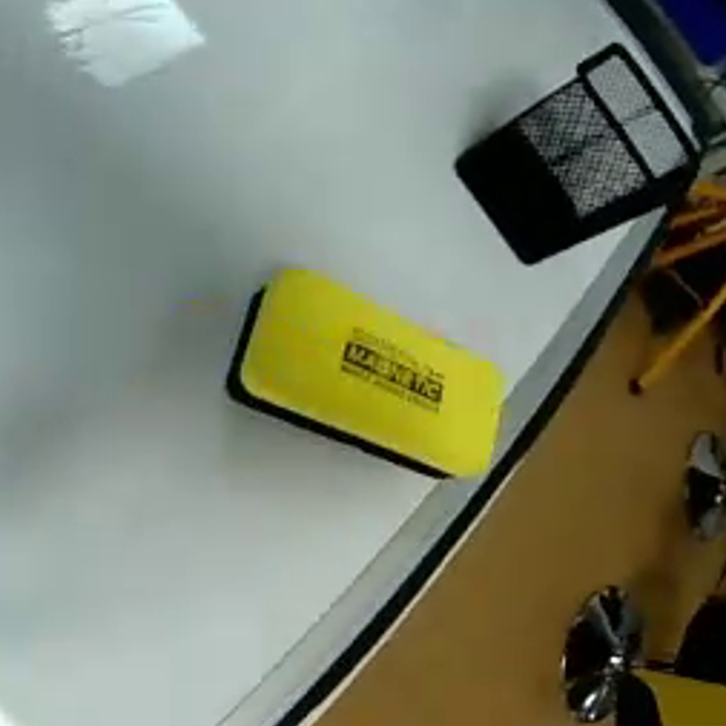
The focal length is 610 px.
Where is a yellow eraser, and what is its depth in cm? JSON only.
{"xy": [328, 363], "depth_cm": 21.5}
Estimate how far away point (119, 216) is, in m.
0.22
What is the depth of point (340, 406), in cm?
21.5
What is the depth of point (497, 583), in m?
1.27
